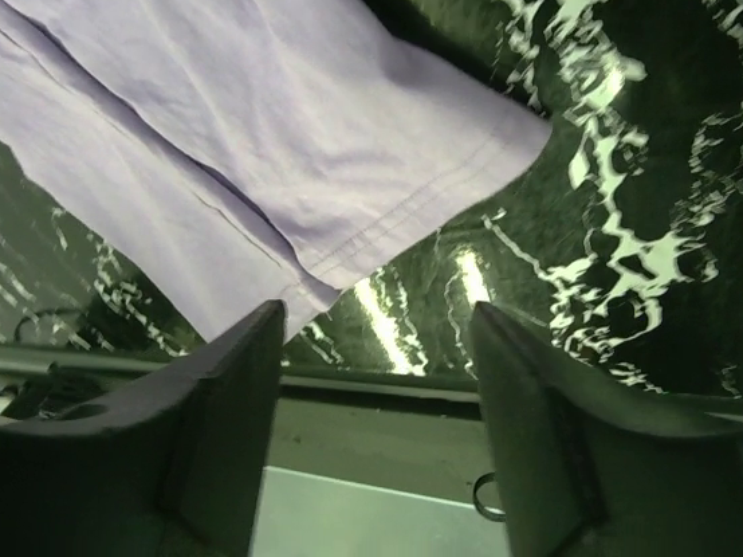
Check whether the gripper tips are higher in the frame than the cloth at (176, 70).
No.
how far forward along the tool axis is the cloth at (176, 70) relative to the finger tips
123 mm from the fingertips.
